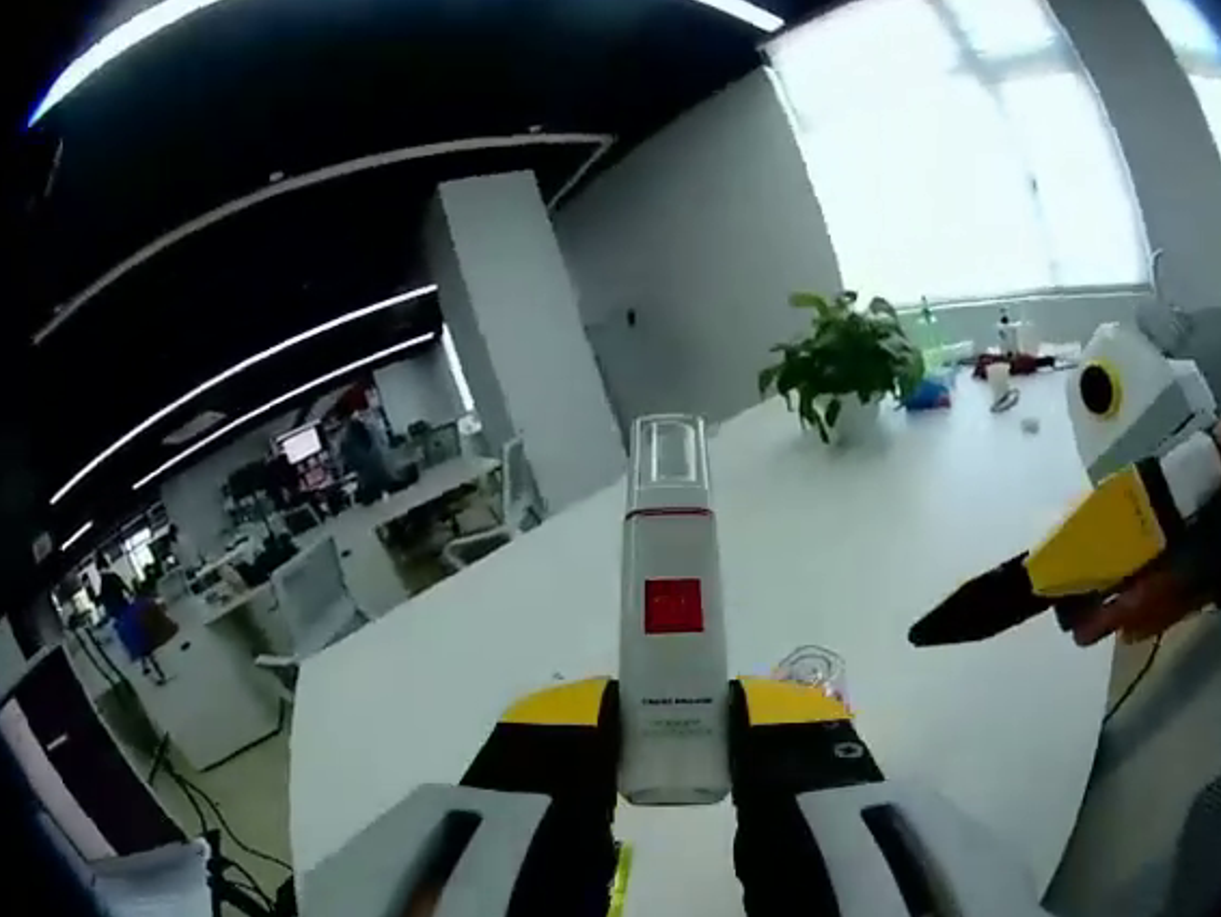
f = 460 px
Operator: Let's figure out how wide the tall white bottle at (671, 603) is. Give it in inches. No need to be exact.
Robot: 1 in.
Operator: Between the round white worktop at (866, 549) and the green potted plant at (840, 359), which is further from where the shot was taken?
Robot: The green potted plant.
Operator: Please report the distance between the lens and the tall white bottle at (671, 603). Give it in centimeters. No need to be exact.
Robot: 11 cm.
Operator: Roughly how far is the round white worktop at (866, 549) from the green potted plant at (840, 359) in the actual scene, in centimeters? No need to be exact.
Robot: 46 cm.
